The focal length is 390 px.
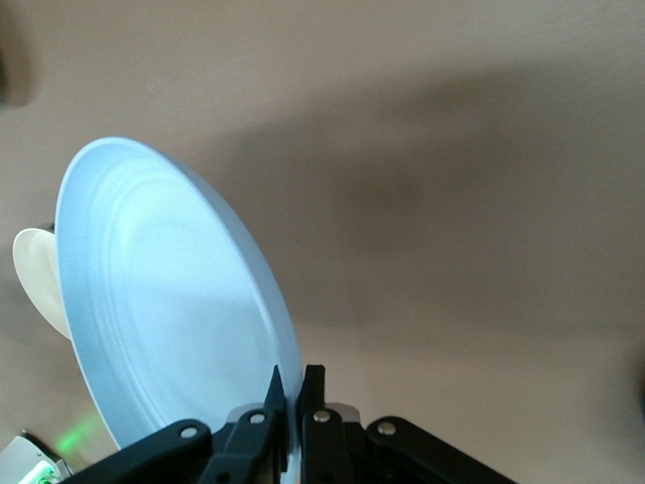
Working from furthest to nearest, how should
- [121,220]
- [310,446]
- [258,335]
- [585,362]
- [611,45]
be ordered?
[585,362]
[611,45]
[121,220]
[258,335]
[310,446]

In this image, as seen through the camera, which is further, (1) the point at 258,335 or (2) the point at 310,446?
(1) the point at 258,335

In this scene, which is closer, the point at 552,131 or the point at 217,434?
the point at 217,434

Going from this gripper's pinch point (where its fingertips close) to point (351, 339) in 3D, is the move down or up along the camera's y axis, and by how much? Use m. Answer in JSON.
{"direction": "down", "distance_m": 0.041}

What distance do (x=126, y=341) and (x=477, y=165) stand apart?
26.9 cm

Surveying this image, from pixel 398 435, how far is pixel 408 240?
24.4 centimetres

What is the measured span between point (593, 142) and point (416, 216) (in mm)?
130

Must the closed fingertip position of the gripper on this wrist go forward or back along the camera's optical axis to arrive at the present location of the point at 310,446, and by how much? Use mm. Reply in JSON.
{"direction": "back", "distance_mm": 65}

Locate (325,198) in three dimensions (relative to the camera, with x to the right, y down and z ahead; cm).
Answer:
(0.0, -4.1, 35.5)

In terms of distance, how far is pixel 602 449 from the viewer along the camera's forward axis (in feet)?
1.129

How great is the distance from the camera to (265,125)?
35.1 centimetres

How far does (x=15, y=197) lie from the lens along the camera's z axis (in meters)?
0.562

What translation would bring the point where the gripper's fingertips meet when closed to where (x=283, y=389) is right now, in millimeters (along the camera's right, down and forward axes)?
(-4, -9, -28)

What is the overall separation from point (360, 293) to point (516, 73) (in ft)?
0.736

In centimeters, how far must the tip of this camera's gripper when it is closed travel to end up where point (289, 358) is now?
3.6

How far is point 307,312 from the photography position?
418mm

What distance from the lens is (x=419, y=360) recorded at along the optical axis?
38.5cm

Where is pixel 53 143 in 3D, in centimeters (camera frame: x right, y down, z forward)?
(-33.7, -12.4, 48.0)

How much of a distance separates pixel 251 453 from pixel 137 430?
17.9 cm

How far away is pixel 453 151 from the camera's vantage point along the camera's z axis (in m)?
0.294

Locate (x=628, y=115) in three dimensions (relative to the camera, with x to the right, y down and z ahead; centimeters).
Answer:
(19.0, -8.0, 24.2)

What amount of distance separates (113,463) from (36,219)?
600mm

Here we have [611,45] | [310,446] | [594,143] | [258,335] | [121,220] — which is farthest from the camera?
[594,143]

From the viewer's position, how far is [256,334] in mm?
184

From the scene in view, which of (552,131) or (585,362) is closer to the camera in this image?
(552,131)

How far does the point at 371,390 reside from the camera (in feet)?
1.406

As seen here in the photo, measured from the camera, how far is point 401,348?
1.272ft
